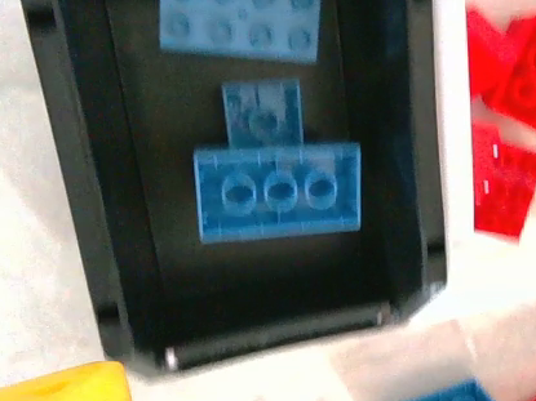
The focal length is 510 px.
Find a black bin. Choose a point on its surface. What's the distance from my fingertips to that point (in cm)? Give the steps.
Where the fingertips would meet: pixel (337, 389), depth ≈ 9.3 cm
Black bin: pixel (181, 302), depth ≈ 23.6 cm
Forward = object depth − fingertip depth = 23.6 − 9.3 = 14.3 cm
Right of the fingertips ≈ -7.2 cm
Down from the fingertips ≈ 1.4 cm
Total distance = √(forward² + right² + down²) = √(14.3² + (-7.2)² + 1.4²) = 16.1 cm
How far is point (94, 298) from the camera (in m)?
0.16
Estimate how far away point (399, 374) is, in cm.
28.6
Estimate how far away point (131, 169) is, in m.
0.20
